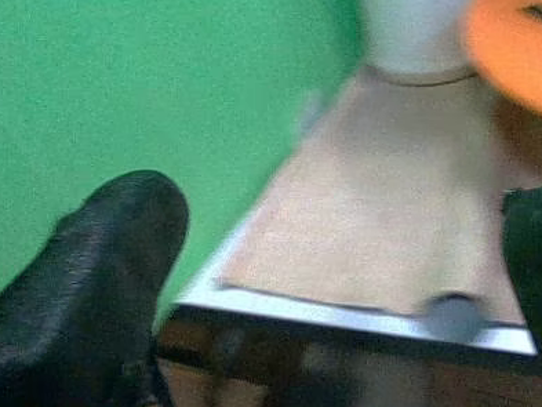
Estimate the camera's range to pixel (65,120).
Estimated at 0.238 metres.
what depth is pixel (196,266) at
Its depth is about 0.323 metres.
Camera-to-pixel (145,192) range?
About 0.093 metres.
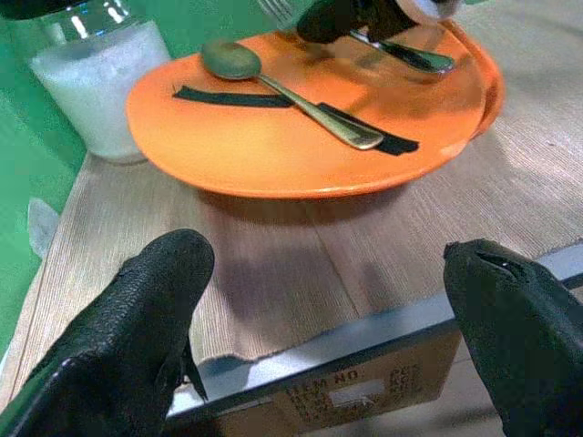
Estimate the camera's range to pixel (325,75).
Estimated at 0.263 metres.
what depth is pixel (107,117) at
Its depth is about 0.296 metres.
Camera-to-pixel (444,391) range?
About 0.765 metres.
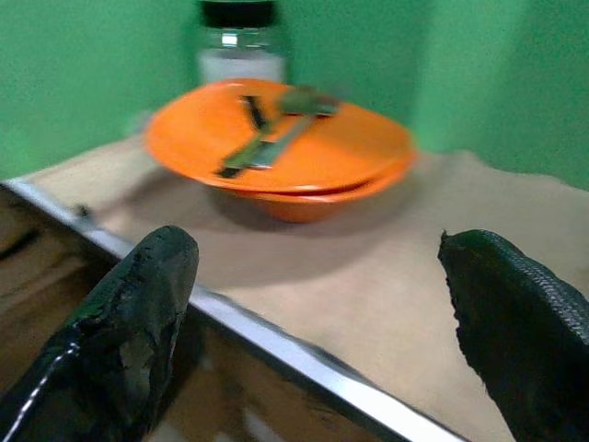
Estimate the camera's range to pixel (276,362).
Estimated at 0.223 metres.
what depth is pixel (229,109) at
Its depth is about 0.384 metres.
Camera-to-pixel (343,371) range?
About 0.214 metres.
